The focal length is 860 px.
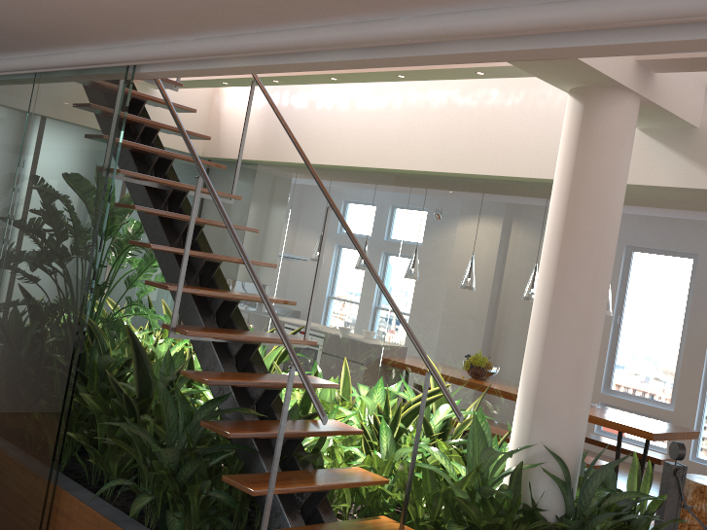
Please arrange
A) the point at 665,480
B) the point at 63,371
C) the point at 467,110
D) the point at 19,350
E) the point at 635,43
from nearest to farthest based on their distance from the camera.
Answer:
the point at 635,43 → the point at 63,371 → the point at 19,350 → the point at 665,480 → the point at 467,110

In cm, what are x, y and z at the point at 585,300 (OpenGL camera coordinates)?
(104, -16, -386)

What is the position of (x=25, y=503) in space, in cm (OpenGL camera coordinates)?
(-148, -107, -394)

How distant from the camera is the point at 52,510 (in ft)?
12.7

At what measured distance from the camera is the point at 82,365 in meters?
5.22

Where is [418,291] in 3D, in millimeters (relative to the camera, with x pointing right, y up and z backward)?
(431, -172, -5715)

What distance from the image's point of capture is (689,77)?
4218 mm

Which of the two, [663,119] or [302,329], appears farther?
[302,329]

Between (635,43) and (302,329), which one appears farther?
(302,329)

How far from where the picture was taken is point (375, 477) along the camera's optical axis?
3.81m

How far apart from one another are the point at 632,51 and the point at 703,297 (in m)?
7.42

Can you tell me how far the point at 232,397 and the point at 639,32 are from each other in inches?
93.3

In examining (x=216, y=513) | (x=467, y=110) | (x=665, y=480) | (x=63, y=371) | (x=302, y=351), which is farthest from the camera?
(x=302, y=351)

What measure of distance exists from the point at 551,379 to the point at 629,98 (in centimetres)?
132

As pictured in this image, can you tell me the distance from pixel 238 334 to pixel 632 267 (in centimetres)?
681

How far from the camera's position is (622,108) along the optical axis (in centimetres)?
387

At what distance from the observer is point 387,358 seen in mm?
5833

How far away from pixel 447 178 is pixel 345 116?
1.00 meters

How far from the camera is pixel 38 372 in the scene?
4020 millimetres

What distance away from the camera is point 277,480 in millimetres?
3463

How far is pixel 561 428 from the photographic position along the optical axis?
3864 mm

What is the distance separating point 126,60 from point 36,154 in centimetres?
96

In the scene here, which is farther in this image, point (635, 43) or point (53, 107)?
point (53, 107)
